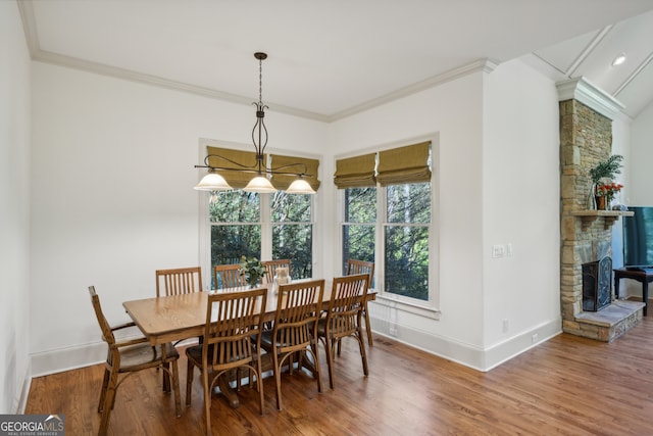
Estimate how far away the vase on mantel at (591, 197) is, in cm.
469.5
